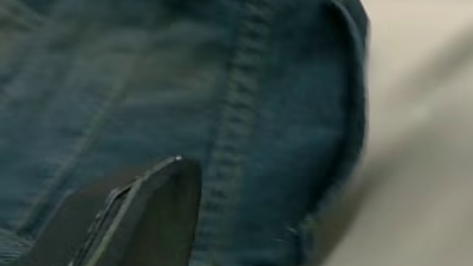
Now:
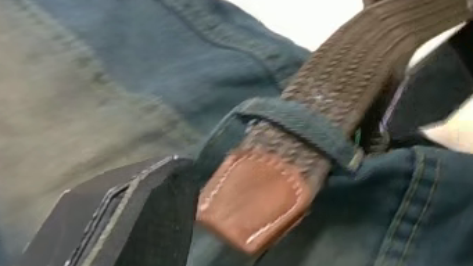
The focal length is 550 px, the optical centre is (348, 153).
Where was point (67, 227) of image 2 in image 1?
on the gripper
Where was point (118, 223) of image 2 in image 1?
on the gripper
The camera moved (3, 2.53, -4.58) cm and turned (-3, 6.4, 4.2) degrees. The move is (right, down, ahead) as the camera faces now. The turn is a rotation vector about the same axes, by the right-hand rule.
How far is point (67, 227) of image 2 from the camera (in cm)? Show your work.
Match in image 1: it moves with the camera, so can't triangulate
Estimated depth ≈ 6.7 cm
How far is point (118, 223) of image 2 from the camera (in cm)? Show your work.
Match in image 1: it moves with the camera, so can't triangulate
Estimated depth ≈ 6.8 cm
